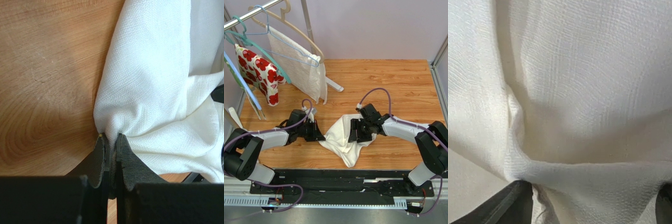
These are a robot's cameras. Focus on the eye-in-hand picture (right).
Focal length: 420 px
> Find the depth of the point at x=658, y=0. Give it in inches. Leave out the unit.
4.5
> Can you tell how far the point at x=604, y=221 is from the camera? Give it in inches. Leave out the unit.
5.7
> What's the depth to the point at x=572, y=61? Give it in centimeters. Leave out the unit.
13.7
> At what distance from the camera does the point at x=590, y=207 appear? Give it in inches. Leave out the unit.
5.7
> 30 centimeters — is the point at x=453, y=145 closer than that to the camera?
Yes.
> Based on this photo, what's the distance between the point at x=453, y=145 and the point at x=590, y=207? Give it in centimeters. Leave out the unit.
6.6
